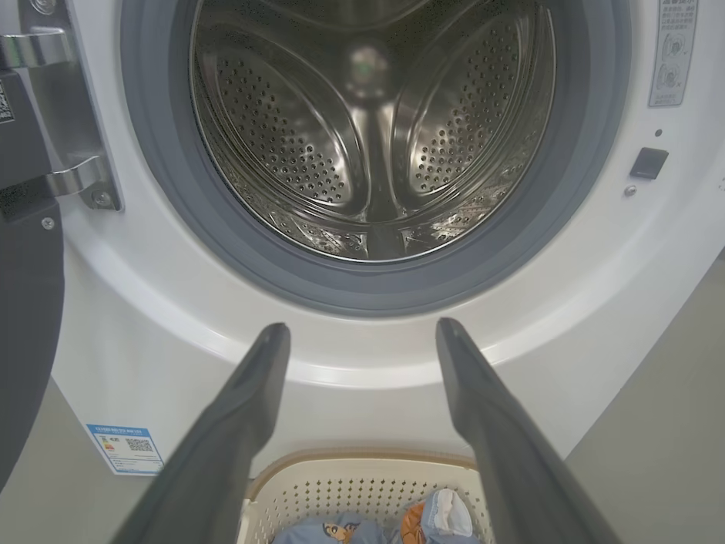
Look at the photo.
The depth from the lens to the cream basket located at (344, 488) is 43 cm.
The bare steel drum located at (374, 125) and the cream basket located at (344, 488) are 51 cm apart.
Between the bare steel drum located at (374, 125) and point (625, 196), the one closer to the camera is point (625, 196).
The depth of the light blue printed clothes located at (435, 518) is 39 cm.
